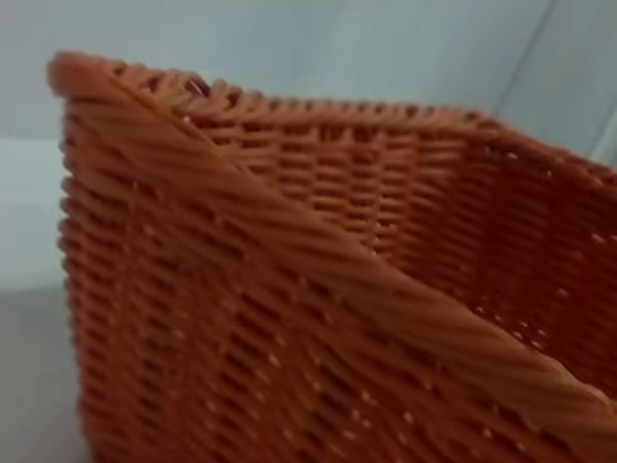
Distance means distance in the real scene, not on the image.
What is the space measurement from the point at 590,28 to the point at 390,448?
84.2 centimetres

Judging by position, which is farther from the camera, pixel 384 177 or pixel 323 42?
pixel 323 42

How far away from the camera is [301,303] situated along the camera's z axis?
0.295 m

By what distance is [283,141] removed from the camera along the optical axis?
0.451 meters

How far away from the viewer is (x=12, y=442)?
37.5 cm

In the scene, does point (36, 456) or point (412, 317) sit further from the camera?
point (36, 456)

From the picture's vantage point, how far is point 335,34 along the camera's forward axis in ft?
2.509

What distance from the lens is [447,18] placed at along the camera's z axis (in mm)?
865

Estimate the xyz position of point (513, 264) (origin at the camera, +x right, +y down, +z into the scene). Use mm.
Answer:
(96, 16, 575)

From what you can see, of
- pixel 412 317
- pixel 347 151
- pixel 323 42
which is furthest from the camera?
pixel 323 42

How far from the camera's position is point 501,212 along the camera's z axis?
57.7 cm

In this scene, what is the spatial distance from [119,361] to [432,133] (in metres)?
0.236

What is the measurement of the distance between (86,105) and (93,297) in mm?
60

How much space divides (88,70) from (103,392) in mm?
101

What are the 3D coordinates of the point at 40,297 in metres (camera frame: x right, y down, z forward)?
(-0.107, 0.026, 0.475)

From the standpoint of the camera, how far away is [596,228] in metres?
0.549

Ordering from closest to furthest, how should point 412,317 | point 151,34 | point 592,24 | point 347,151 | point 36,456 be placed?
1. point 412,317
2. point 36,456
3. point 347,151
4. point 151,34
5. point 592,24

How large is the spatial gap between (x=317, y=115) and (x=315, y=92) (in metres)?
0.324

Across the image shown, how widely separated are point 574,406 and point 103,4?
1.303ft

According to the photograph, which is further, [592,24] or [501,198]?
[592,24]

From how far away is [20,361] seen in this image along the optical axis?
0.423 m

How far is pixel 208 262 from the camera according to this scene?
30.9 centimetres

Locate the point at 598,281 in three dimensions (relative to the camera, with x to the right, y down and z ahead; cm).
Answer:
(13.0, 2.3, 54.9)
